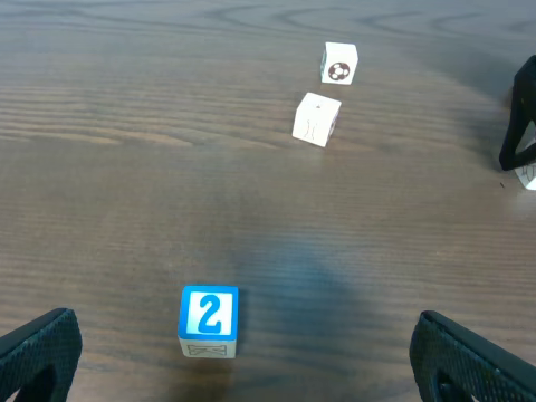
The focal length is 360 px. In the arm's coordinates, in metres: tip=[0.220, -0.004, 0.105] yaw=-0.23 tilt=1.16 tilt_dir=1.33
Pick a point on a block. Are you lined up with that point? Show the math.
Block: at (209, 300)
Where the gripper would land, going straight down: below the image
Offset right in the image ≈ -0.013 m
Offset up in the image ≈ 0.047 m
Image right, in the arm's axes = (cos(yaw), sin(yaw)) = (cos(-0.23), sin(-0.23)) = (0.974, -0.228)
Image up, in the arm's axes = (-sin(yaw), cos(yaw)) = (0.228, 0.974)
Move = offset right · image right + offset up · image up = -0.013 · (0.974, -0.228) + 0.047 · (0.228, 0.974) = (-0.002, 0.049) m
New position = tip + move = (0.220, -0.004) + (-0.002, 0.049) = (0.218, 0.045) m
Length of the move = √((-0.002)² + 0.049²) = 0.049 m
Lined up (within 0.02 m)? 0.049 ≥ 0.02, so no
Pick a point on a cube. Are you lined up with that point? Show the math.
Cube: at (318, 109)
Where the gripper would land, going straight down: below the image
Offset right in the image ≈ 0.065 m
Offset up in the image ≈ 0.213 m
Image right, in the arm's axes = (cos(yaw), sin(yaw)) = (cos(-0.23), sin(-0.23)) = (0.974, -0.228)
Image up, in the arm's axes = (-sin(yaw), cos(yaw)) = (0.228, 0.974)
Move = offset right · image right + offset up · image up = 0.065 · (0.974, -0.228) + 0.213 · (0.228, 0.974) = (0.112, 0.193) m
New position = tip + move = (0.220, -0.004) + (0.112, 0.193) = (0.332, 0.189) m
Length of the move = √(0.112² + 0.193²) = 0.223 m
Lined up (within 0.02 m)? 0.223 ≥ 0.02, so no
